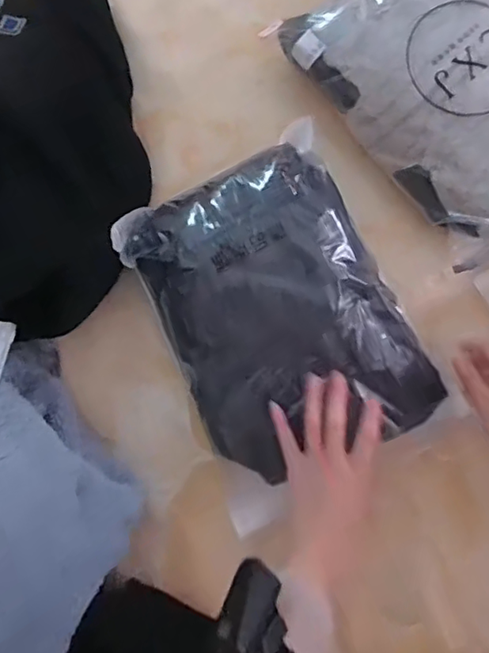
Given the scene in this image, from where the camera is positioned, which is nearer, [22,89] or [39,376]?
[22,89]

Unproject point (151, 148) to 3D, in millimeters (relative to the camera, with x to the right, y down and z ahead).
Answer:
(-120, -229, 691)

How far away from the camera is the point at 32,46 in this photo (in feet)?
1.905

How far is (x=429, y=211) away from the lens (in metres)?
0.644

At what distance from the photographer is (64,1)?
1.954ft

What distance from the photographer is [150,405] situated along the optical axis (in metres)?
0.732

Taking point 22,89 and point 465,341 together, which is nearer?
point 22,89

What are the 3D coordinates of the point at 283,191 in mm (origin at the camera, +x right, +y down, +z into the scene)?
(43, -151, 605)

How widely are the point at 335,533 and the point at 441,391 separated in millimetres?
187

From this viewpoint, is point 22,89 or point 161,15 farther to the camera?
point 161,15

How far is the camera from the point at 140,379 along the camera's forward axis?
72.7 centimetres

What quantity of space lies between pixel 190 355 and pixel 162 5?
459 mm

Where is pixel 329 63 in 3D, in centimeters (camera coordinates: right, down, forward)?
(9.8, -30.1, 59.8)

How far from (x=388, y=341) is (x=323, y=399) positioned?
100mm

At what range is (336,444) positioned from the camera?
0.593 meters

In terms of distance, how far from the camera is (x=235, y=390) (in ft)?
2.077

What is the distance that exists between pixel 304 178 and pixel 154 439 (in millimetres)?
362

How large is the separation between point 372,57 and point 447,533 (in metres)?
0.551

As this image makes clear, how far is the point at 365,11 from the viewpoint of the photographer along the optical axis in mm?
580

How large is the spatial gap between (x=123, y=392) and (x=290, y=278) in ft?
0.859

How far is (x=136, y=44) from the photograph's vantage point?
26.97 inches
